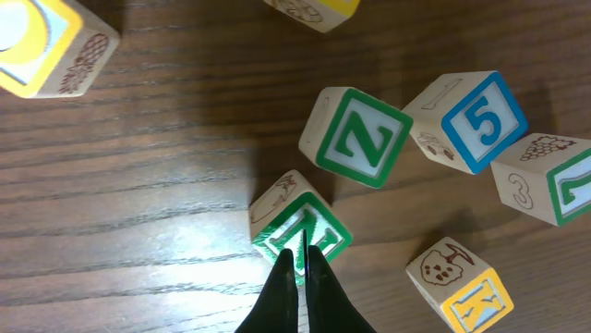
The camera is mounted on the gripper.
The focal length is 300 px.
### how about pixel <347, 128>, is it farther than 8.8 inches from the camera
no

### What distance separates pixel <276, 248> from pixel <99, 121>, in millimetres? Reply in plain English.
Pixel <276, 248> and pixel <99, 121> sit about 86 millimetres from each other.

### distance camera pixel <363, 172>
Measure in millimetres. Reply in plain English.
In this image, the depth of pixel <363, 172> is roughly 111 millimetres.

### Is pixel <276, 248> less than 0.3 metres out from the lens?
yes

